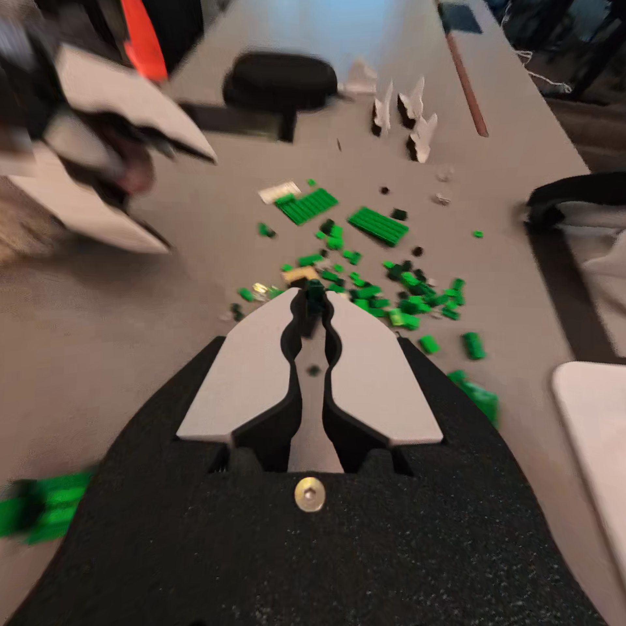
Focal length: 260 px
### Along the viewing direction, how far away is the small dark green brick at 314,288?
approx. 5.4 in

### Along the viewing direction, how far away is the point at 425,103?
approx. 20.5 in

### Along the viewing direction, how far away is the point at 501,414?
approx. 8.6 in

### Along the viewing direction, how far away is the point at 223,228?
approx. 11.6 in

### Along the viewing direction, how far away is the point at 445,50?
approx. 25.9 in

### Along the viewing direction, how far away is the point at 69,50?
approx. 5.6 in

